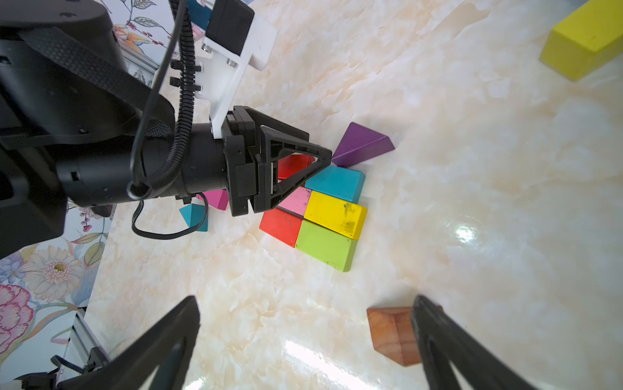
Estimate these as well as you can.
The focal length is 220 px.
The width of the green brick at column 321, row 242 is 1.2 in.
The green brick at column 321, row 242 appears at a camera distance of 8.7 in.
Lengthwise, the green brick at column 321, row 242 comes in at around 2.4 in.
